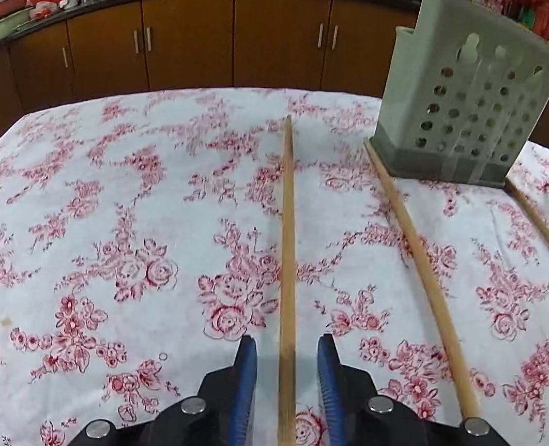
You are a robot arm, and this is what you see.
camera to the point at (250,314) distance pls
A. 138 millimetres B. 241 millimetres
A. 138 millimetres

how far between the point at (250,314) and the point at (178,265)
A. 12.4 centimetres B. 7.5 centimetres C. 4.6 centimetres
C. 4.6 centimetres

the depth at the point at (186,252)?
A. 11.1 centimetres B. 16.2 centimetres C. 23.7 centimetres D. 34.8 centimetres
B. 16.2 centimetres

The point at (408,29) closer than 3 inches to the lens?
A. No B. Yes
A. No

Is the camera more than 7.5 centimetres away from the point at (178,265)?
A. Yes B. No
A. Yes

